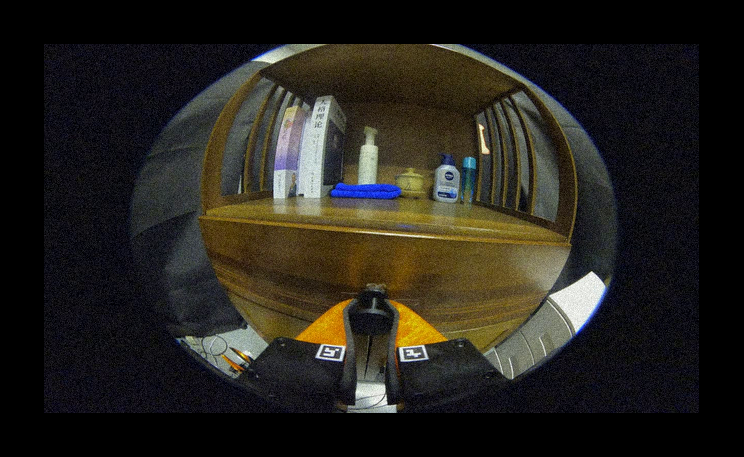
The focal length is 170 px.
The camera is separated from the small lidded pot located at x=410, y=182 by 35.9 centimeters.
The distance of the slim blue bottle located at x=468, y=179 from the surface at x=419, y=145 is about 18.1 centimeters.
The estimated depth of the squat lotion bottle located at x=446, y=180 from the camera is 35.1 centimeters.
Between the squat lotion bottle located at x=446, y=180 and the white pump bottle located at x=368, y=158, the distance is 18.9 centimeters.
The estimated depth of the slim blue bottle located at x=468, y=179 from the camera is 34.8 centimeters.
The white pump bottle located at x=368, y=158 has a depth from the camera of 34.4 centimeters.
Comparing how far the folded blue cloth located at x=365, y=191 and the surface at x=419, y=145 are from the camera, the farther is the surface at x=419, y=145.
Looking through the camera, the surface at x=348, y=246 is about 13.0 centimeters away.
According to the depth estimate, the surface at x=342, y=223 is 13.2 centimeters from the camera.
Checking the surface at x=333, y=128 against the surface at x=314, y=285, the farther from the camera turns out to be the surface at x=333, y=128.
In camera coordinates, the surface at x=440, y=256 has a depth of 12.4 centimeters.
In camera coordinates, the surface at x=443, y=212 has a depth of 19.7 centimeters.
